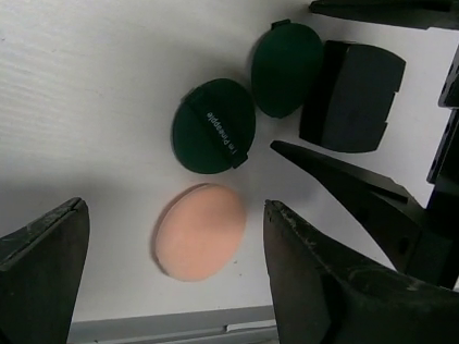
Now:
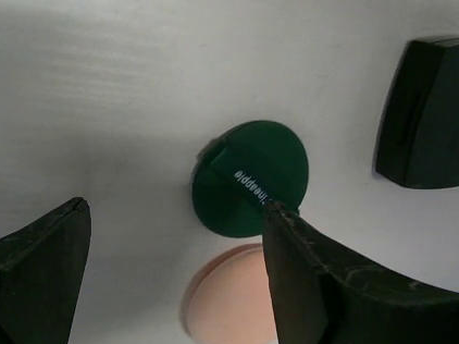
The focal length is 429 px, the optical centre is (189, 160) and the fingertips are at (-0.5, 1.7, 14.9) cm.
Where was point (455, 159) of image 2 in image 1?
[353, 130]
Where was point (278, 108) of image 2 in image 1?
[238, 72]
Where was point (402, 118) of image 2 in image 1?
[320, 93]
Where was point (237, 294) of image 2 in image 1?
[198, 223]
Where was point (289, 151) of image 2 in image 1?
[244, 104]
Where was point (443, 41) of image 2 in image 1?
[346, 42]
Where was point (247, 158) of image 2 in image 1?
[216, 104]
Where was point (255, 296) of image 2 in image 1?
[210, 227]
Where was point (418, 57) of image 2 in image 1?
[329, 52]
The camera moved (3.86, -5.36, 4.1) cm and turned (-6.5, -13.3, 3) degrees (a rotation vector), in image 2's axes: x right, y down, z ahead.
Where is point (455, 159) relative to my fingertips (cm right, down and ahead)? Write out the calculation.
Same point in image 1: (353, 130)
Lens distortion: small
Without the rotation = (353, 130) rotated by (6.5, 13.3, -3) degrees = (481, 60)
Parallax in y = 60 − 159 = -99 px
Pixels from centre = 60 − 160 = -100 px
Depth = (focal length × move down − pixels from centre × move ahead) ÷ parallax = (429 × (-5.36) − (-100) × 4.1) ÷ (-99) = (-2299.44 − (-410)) ÷ (-99) = -1889.44 ÷ (-99) = 19.1 cm
Right of the camera ≈ 12.0 cm
Down from the camera ≈ -0.1 cm
Offset = (right, down, depth) − fingertips = (12.0, -0.1, 19.1) − (-0.5, 1.7, 14.9) = (12.5, -1.8, 4.2) cm
Would the fingertips close on that exact spot? no
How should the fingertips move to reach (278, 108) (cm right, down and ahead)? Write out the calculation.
Same point in image 1: (238, 72)
Lens distortion: small
Without the rotation = (238, 72) rotated by (6.5, 13.3, -3) degrees = (340, 8)
Parallax in y = 8 − 108 = -100 px
Pixels from centre = 8 − 160 = -152 px
Depth = (focal length × move down − pixels from centre × move ahead) ÷ parallax = (429 × (-5.36) − (-152) × 4.1) ÷ (-100) = (-2299.44 − (-623.2)) ÷ (-100) = -1676.24 ÷ (-100) = 16.8 cm
Right of the camera = (x − centre x) × depth ÷ focal length = (278 − 189) × 16.8 ÷ 429 = 3.5 cm
Down from the camera = (y − centre y) × depth ÷ focal length = (108 − 160) × 16.8 ÷ 429 = -2.0 cm
Offset = (right, down, depth) − fingertips = (3.5, -2.0, 16.8) − (-0.5, 1.7, 14.9) = (4.0, -3.7, 1.9) cm
Would the fingertips close on that exact spot? no
